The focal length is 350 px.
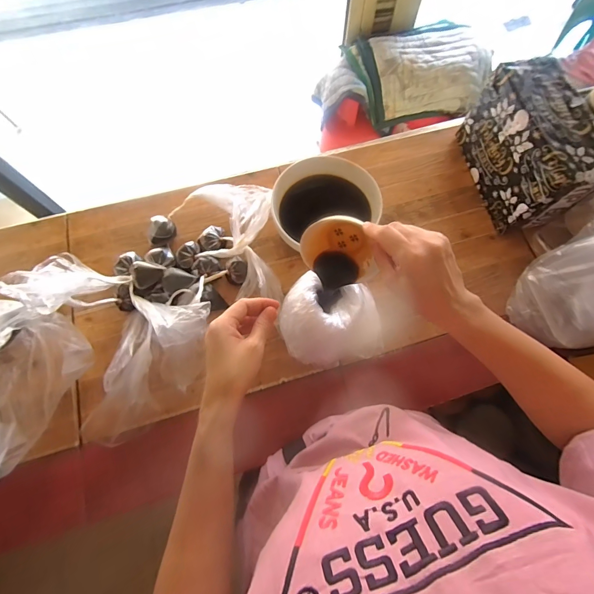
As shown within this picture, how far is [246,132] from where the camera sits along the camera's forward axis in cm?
206.8

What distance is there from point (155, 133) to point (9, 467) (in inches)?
75.38

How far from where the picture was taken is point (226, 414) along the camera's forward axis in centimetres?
36.0

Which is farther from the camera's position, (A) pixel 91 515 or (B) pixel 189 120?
(B) pixel 189 120

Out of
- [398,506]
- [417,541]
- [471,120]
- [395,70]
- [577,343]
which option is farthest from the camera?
[395,70]

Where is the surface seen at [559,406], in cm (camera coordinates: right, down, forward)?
(25.7, 10.5, 34.0)

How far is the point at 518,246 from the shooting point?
0.62 m

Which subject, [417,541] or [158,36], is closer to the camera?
[417,541]

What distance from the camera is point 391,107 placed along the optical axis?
1.10 m

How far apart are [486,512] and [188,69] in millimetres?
2264

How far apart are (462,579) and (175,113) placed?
2260mm

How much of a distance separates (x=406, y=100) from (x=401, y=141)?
57.6cm

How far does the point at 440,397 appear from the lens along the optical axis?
0.56 metres

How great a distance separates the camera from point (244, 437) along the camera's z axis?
1.823 feet

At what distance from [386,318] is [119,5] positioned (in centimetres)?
270.3

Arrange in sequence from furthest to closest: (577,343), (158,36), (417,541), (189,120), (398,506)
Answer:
(189,120) > (158,36) > (577,343) > (398,506) > (417,541)

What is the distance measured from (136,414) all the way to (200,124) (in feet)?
6.31

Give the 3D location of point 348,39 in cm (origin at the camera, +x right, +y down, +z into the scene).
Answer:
(17.5, -86.9, 108.9)

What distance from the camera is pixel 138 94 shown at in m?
1.83

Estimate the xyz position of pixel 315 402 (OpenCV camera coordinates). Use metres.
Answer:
(0.030, 0.166, 0.568)

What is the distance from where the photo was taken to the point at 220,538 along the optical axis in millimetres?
347

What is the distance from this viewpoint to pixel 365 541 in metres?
0.24

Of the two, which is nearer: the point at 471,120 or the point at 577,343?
the point at 577,343
